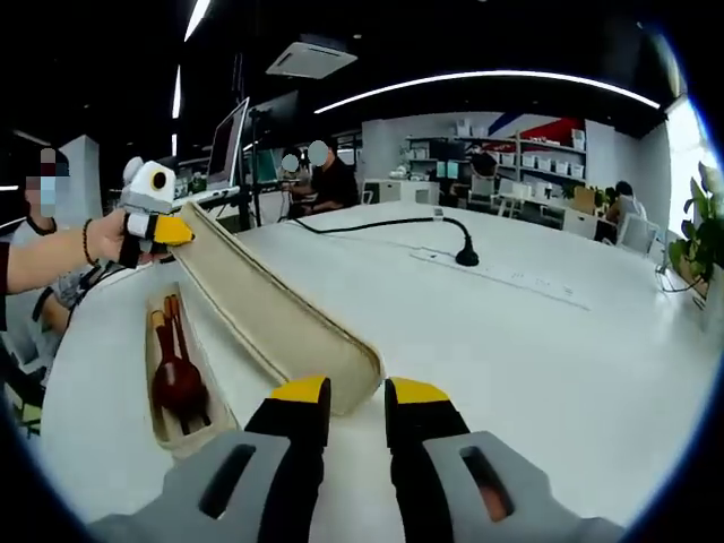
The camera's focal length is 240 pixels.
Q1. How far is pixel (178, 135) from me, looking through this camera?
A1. 325.0 centimeters.

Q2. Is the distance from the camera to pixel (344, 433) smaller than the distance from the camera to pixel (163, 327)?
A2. Yes.

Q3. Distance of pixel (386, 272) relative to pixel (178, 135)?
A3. 556.0 centimeters.

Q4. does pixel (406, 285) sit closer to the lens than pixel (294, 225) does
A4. Yes.

